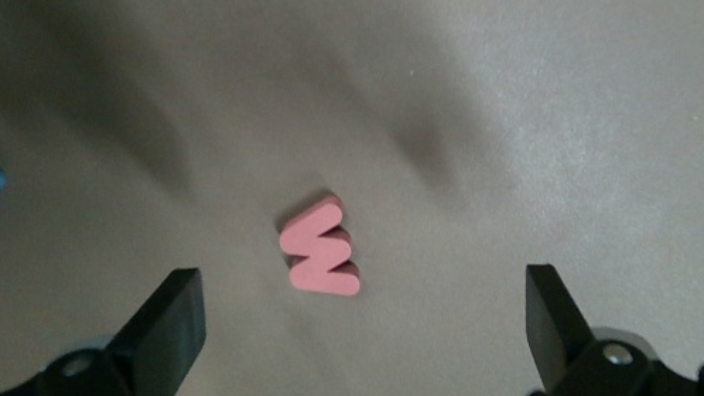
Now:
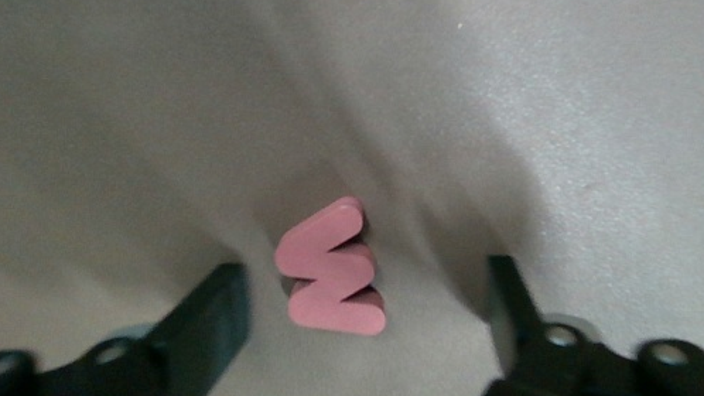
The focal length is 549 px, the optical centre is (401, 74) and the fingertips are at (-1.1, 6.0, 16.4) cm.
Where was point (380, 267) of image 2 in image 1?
[356, 246]
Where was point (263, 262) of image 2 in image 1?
[271, 244]
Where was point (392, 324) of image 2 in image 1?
[365, 287]
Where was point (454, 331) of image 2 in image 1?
[412, 291]
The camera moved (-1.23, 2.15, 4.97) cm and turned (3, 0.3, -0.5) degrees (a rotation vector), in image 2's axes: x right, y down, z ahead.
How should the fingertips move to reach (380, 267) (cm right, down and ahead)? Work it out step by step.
In image 1: (356, 246)
Lens distortion: small
With the camera's turn undone = (356, 246) rotated by (-3, -0.3, 0.5) degrees = (351, 278)
Shift in x = 351 - 380 = -29 px
Pixels from centre = 351 - 401 = -50 px
Depth = (focal length * move right - pixels from centre * move ahead) / shift = (549 * (-1.23) - (-50) * 4.97) / (-29) = (-675.27 - (-248.5)) / (-29) = -426.77 / (-29) = 14.7 cm
Right of the camera = (x - centre x) * depth / focal length = (380 - 401) * 14.7 / 549 = -0.6 cm
Down from the camera = (y - centre y) * depth / focal length = (267 - 74) * 14.7 / 549 = 5.2 cm
Offset = (right, down, depth) - fingertips = (-0.6, 5.2, 14.7) - (-1.1, 6.0, 16.4) = (0.5, -0.8, -1.7) cm
Between the fingers? yes
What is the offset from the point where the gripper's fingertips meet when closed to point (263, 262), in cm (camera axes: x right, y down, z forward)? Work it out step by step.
In image 1: (271, 244)
Lens distortion: small
With the camera's turn undone = (271, 244) rotated by (-3, -0.3, 0.5) degrees = (264, 275)
Shift in y = 275 - 262 = 13 px
Pixels from centre = 275 - 74 = 201 px
Depth = (focal length * move down - pixels from centre * move ahead) / shift = (549 * 2.15 - 201 * 4.97) / 13 = (1180.35 - 998.97) / 13 = 181.38 / 13 = 14.0 cm
Right of the camera = (x - centre x) * depth / focal length = (263 - 401) * 14.0 / 549 = -3.5 cm
Down from the camera = (y - centre y) * depth / focal length = (262 - 74) * 14.0 / 549 = 4.8 cm
Offset = (right, down, depth) - fingertips = (-3.5, 4.8, 14.0) - (-1.1, 6.0, 16.4) = (-2.4, -1.2, -2.4) cm
Between the fingers? maybe
